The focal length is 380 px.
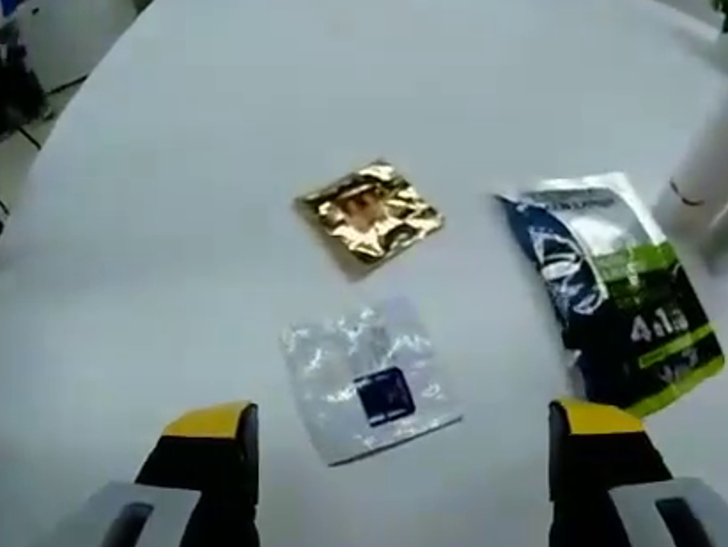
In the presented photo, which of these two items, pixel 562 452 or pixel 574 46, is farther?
pixel 574 46

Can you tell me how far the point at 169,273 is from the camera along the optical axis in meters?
0.189

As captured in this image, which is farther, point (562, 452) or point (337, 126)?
point (337, 126)

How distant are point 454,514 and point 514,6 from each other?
62.1 cm

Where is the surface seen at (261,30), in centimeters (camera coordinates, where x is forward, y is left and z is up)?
(35.4, 12.4, 27.4)

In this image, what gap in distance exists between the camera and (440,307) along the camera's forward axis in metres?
0.179

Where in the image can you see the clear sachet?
(369, 381)

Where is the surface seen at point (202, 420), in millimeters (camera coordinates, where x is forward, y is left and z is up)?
(94, 46, -42)

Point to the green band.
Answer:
[645, 264]

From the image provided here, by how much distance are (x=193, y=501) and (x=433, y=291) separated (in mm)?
146

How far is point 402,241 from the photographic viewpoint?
0.653ft

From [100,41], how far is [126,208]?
2.218 meters

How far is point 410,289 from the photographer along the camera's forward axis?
18.4cm

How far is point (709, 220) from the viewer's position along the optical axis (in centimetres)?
17.4

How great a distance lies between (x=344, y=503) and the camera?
0.133m

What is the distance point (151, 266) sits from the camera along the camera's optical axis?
7.53 inches

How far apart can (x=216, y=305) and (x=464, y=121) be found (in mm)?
212

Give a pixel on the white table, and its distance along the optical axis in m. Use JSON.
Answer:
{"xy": [232, 77], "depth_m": 0.296}

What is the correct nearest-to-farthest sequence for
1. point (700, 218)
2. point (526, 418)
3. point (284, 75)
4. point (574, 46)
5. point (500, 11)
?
point (526, 418) < point (700, 218) < point (284, 75) < point (574, 46) < point (500, 11)

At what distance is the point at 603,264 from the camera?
18.5 cm
